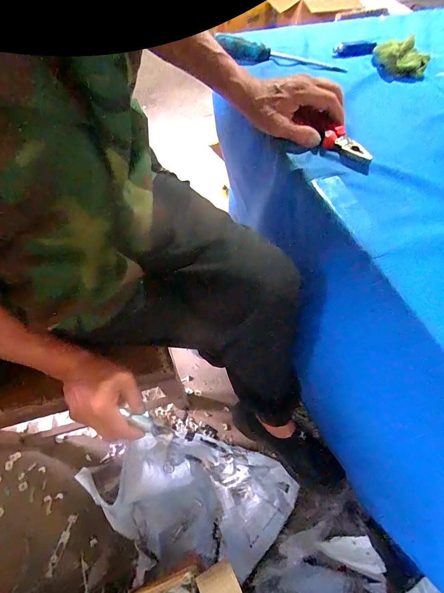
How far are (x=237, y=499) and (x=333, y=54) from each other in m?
0.999

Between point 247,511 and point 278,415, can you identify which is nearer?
point 278,415

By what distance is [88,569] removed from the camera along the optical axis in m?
0.657

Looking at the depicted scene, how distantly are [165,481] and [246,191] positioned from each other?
675 mm

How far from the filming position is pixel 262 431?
672mm

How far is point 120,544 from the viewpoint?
2.256 feet

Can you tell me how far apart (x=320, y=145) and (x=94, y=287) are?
366 millimetres

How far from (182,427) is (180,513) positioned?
18.8 centimetres

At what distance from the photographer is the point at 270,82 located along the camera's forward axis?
416 mm

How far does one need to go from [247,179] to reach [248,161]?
0.030m

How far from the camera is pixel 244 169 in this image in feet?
1.758

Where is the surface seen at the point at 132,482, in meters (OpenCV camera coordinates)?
(-0.204, 0.424, 0.680)

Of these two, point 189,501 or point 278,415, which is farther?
point 189,501

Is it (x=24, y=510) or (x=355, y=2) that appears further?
(x=355, y=2)

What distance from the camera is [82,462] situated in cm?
76.8

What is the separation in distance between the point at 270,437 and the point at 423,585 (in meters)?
0.334

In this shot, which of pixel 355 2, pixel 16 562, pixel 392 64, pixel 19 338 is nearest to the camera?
pixel 19 338

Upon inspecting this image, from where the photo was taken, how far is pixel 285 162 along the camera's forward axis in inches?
16.79

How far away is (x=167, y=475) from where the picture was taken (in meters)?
0.714

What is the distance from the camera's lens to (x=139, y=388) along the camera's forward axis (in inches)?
18.27

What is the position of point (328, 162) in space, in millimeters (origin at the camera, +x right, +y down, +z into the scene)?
(150, -189, 420)

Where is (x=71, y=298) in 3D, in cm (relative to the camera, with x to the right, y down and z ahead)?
(-19.7, 0.2, 39.1)

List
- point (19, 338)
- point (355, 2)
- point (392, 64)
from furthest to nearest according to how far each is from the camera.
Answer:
point (355, 2) → point (392, 64) → point (19, 338)
